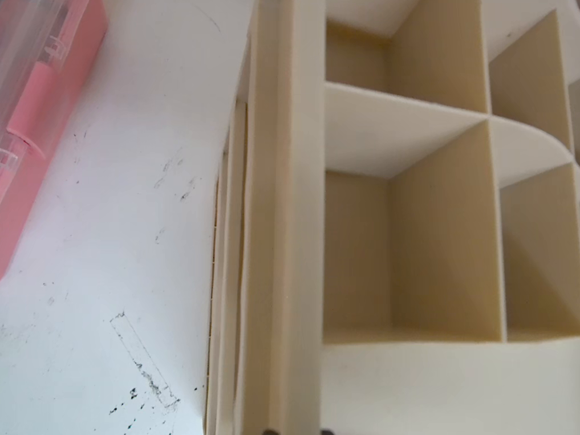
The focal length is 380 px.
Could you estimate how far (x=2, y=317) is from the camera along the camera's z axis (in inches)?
11.73

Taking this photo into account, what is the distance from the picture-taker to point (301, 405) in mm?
72

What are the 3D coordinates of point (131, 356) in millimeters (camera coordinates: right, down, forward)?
(-131, 109, 315)

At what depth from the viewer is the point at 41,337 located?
0.302 m

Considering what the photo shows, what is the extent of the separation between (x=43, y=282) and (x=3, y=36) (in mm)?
169

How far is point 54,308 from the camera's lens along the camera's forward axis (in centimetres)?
30.8

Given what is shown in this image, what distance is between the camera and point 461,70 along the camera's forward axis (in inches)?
5.61

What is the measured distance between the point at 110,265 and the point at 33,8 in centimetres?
17.9

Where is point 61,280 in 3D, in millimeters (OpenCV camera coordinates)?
(-185, 49, 313)

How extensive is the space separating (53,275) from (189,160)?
0.470 feet

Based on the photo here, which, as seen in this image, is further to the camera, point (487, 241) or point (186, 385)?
point (186, 385)

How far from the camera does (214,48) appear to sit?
38.6cm

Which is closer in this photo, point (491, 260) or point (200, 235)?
point (491, 260)

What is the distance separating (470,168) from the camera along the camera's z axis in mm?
136

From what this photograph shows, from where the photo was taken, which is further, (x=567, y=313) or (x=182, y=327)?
(x=182, y=327)

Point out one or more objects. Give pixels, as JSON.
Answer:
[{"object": "beige organizer", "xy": [435, 397]}]

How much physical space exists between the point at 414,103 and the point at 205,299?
0.866 ft

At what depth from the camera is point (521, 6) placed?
0.538 ft
